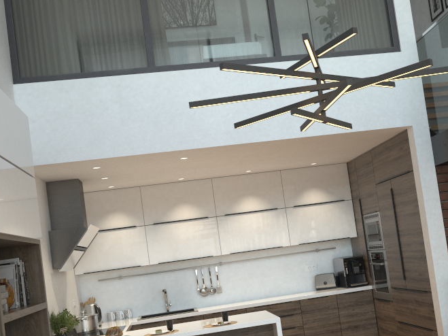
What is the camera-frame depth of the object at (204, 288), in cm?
751.4
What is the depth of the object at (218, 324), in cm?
532.5
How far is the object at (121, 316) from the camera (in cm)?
728.8
